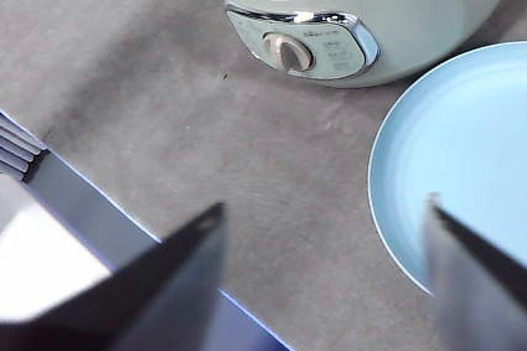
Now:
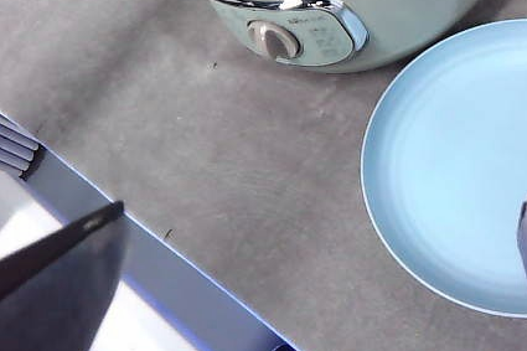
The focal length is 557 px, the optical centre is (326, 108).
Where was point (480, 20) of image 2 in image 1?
[486, 41]
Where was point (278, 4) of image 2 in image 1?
[293, 17]
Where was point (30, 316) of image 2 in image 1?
on the gripper
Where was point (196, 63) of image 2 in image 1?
[207, 75]
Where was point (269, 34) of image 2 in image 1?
[284, 45]
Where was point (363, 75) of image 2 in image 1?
[372, 90]
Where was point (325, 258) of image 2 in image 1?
[329, 267]
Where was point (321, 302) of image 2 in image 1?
[325, 310]
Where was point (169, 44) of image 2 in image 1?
[180, 55]
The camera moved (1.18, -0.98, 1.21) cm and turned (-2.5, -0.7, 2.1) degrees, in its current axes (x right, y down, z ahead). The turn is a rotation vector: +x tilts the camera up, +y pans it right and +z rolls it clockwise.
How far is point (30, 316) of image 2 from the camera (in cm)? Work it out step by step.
In image 1: it moves with the camera, so can't triangulate
Estimated depth ≈ 9.2 cm
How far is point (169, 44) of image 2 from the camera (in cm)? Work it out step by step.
In image 1: (180, 55)
Lens distortion: small
With the camera's turn undone = (180, 55) rotated by (2.5, 0.7, -2.1) degrees = (184, 36)
Shift in x = 184 − 169 = 15 px
Pixels from centre = 184 − 326 = -142 px
Depth = (focal length × move right − pixels from centre × move ahead) / shift = (557 × 1.18 − (-142) × 1.21) / 15 = (657.26 − (-171.82)) / 15 = 829.08 / 15 = 55.3 cm
